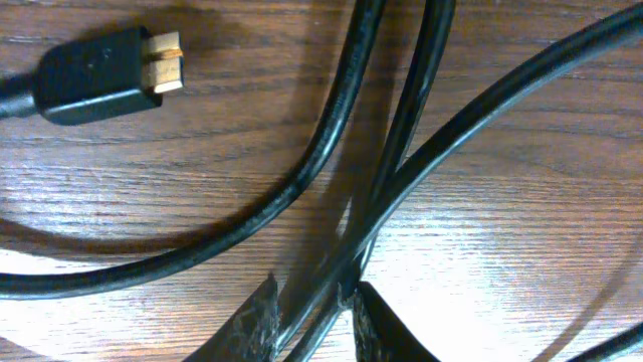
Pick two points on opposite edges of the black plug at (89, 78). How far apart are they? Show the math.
Actual size ~ 1.6 cm
Edges: (81, 40), (99, 120)
Apparent size = sqrt((99 - 81)**2 + (120 - 40)**2) = 82 px
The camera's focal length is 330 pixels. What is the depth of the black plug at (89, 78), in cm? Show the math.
Depth = focal length * actual size / apparent size = 330 * 1.6 / 82 = 6.4 cm
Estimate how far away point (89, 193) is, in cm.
7.8
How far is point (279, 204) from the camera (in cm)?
8.5
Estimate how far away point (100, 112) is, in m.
0.07
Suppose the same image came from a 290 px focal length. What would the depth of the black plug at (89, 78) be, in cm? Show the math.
Depth = focal length * actual size / apparent size = 290 * 1.6 / 82 = 5.7 cm
